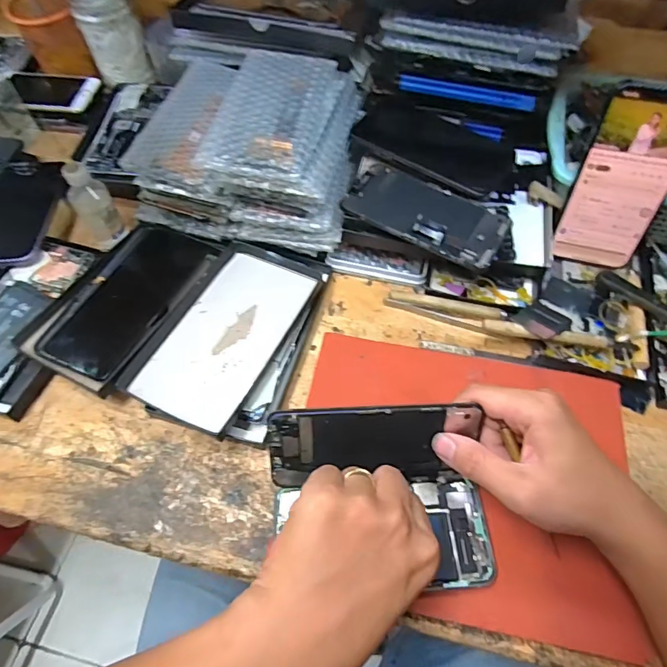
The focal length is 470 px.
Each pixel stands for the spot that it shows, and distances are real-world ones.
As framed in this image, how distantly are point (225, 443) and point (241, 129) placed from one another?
264 mm

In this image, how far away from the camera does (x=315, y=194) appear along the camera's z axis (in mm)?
396

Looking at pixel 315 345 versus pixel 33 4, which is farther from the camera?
pixel 33 4

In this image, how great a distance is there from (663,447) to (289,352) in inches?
12.20

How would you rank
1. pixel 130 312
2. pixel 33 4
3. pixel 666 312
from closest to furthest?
pixel 666 312 < pixel 130 312 < pixel 33 4

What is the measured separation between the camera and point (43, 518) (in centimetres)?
34.5

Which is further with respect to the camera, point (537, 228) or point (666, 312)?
point (537, 228)

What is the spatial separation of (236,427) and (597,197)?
0.375 m

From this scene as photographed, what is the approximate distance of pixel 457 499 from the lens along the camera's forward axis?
1.120 ft

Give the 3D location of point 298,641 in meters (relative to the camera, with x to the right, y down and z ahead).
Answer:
(-0.017, 0.146, 0.221)

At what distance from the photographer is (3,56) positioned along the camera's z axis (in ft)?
2.050

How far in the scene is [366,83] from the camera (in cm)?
53.7

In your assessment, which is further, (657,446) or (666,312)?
(666,312)

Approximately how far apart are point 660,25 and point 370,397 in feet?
1.514

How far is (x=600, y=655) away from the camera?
297mm

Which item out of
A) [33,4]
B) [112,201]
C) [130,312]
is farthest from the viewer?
[33,4]

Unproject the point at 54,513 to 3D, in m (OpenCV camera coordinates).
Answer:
(-0.207, 0.134, 0.345)

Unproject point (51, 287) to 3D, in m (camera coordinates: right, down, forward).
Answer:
(-0.268, -0.044, 0.442)

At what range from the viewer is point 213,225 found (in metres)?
0.467

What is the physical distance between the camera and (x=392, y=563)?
0.787 ft

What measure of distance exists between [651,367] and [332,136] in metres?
0.341

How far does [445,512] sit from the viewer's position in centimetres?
33.8

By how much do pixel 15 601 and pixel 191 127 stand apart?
982 millimetres
